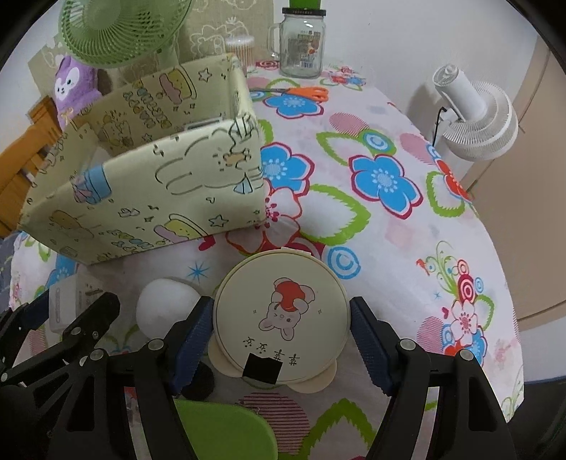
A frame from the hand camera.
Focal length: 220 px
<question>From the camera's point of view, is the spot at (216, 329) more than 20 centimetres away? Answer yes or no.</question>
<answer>no</answer>
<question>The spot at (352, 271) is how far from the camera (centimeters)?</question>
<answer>about 15.9 centimetres</answer>
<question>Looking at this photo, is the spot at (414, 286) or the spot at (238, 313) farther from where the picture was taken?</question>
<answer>the spot at (414, 286)</answer>
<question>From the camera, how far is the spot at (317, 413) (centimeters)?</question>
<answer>about 10.9 centimetres</answer>
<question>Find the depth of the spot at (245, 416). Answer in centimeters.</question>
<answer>about 10.2 centimetres</answer>
